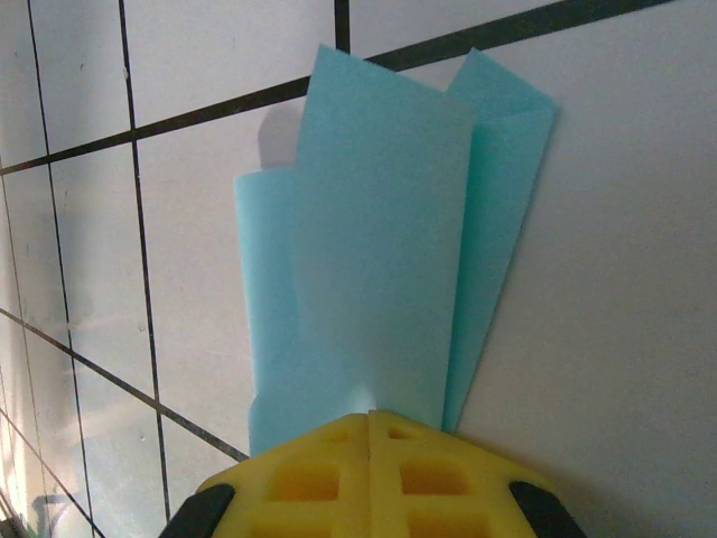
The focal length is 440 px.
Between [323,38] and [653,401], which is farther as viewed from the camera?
[323,38]

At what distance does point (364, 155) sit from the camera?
3.38 inches

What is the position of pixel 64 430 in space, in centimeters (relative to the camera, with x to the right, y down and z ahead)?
(-17.6, 9.4, 26.2)

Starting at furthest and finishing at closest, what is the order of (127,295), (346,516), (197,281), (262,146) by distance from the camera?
1. (127,295)
2. (197,281)
3. (262,146)
4. (346,516)

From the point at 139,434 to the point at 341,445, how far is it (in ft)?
0.480

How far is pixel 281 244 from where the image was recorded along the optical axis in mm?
107

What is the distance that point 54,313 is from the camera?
0.805 ft

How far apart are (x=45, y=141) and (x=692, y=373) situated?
26.7cm

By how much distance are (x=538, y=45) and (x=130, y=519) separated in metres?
0.244

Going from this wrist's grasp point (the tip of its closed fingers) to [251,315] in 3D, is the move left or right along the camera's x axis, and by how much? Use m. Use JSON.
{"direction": "left", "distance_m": 0.031}

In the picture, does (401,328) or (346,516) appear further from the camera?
(401,328)

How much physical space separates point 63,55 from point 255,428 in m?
0.180

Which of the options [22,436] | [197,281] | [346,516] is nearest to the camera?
[346,516]

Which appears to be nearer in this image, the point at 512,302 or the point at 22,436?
the point at 512,302

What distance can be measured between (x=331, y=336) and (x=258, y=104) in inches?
2.30

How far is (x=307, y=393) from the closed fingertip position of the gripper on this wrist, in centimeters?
2.1

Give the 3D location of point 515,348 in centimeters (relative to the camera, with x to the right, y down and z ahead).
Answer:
(2.6, 1.2, 7.2)

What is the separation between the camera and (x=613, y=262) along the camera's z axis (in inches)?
2.42

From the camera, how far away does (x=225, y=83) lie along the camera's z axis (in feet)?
0.375

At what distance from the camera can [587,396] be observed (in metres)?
0.066

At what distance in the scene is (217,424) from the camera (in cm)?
14.0

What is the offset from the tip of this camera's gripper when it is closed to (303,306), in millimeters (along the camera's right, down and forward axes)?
(-15, -27, 12)

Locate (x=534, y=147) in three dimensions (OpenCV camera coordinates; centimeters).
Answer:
(2.7, -1.9, 6.6)

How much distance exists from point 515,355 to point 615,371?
15 mm

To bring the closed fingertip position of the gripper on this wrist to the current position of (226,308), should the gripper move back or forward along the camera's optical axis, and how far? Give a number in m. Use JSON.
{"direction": "forward", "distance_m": 0.035}

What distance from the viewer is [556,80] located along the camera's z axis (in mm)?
63

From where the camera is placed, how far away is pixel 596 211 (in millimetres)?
62
